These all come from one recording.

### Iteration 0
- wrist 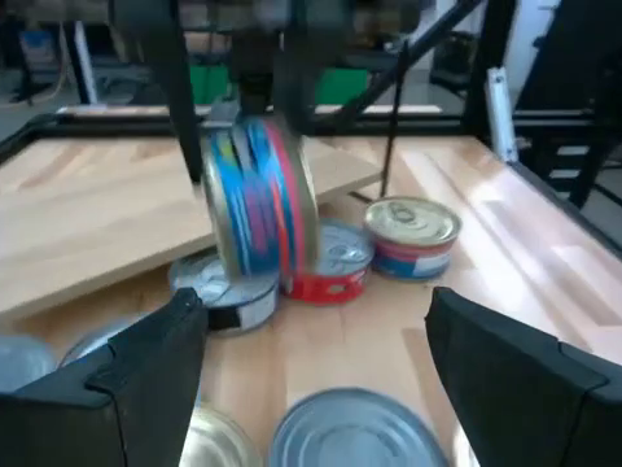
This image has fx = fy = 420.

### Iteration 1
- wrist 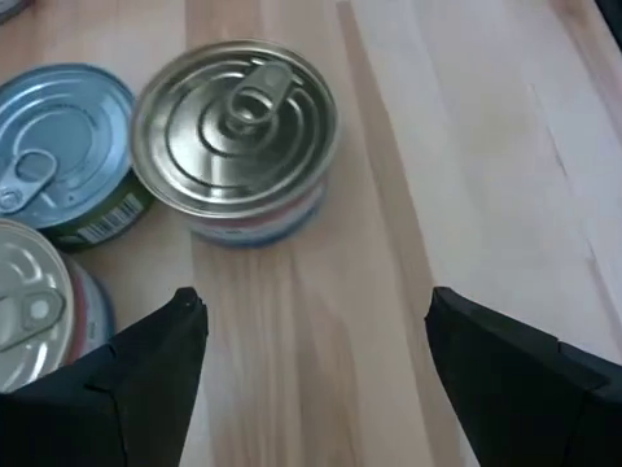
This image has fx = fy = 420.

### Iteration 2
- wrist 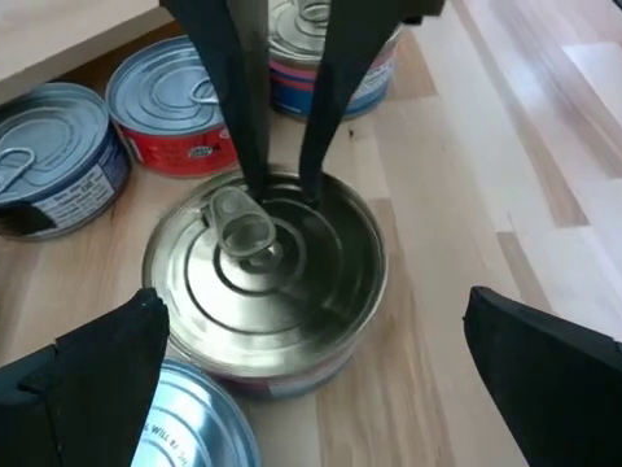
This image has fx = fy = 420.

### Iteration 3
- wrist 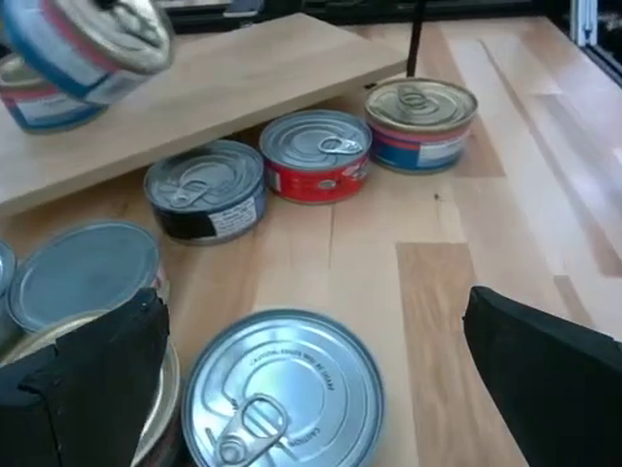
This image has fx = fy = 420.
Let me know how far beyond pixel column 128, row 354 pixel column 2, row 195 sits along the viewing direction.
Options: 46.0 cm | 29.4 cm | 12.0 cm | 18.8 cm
18.8 cm

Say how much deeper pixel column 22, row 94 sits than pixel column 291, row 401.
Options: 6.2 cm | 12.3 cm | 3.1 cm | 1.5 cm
12.3 cm

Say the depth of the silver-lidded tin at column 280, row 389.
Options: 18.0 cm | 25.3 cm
18.0 cm

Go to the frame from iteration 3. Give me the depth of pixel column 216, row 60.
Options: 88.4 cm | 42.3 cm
42.3 cm

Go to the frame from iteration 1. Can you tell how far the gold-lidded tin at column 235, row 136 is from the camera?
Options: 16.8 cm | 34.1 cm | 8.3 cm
16.8 cm

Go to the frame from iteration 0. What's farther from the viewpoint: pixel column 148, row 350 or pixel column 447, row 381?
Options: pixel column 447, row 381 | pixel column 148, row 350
pixel column 447, row 381

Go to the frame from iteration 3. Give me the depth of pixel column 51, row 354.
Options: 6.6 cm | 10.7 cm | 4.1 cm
6.6 cm

